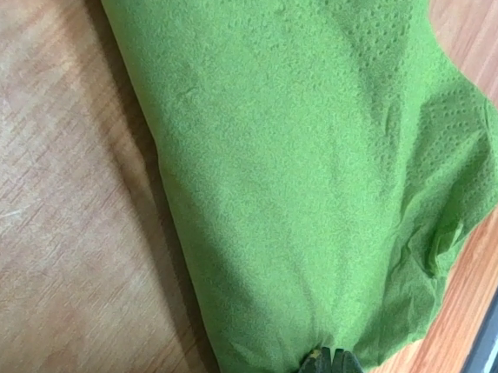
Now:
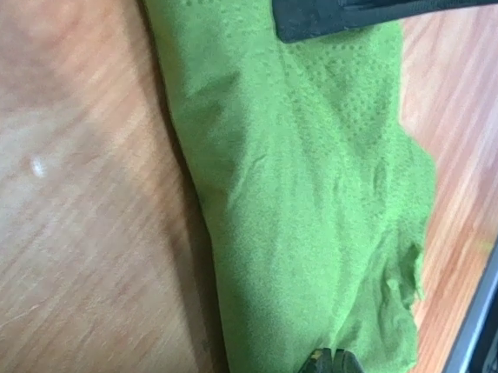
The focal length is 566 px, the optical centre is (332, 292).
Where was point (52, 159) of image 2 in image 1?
[0, 63]
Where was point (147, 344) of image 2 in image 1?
[123, 276]
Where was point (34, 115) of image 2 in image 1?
out of view
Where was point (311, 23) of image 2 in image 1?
out of view
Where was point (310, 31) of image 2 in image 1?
out of view
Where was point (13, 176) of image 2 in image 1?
out of view
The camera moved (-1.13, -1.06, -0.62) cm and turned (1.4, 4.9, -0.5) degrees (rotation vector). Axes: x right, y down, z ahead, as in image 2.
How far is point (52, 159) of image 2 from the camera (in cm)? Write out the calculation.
In image 1: (0, 63)
Lens distortion: small
With the camera's turn undone = (0, 63) rotated by (-1.4, -4.9, 0.5) degrees = (-63, 63)
Shift in x = -63 - 52 = -115 px
Pixels from centre = -63 - 332 = -395 px
Depth = (focal length · move right - pixels from centre · move ahead) / shift = (566 · (-1.13) - (-395) · (-0.62)) / (-115) = (-639.58 - 244.9) / (-115) = -884.48 / (-115) = 7.7 cm
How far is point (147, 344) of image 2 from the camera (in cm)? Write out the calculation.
In image 1: (123, 276)
Lens distortion: small
With the camera's turn undone = (123, 276) rotated by (-1.4, -4.9, 0.5) degrees = (66, 287)
Shift in x = 66 - 147 = -81 px
Pixels from centre = 66 - 332 = -266 px
Depth = (focal length · move right - pixels from centre · move ahead) / shift = (566 · (-1.13) - (-266) · (-0.62)) / (-81) = (-639.58 - 164.92) / (-81) = -804.5 / (-81) = 9.9 cm
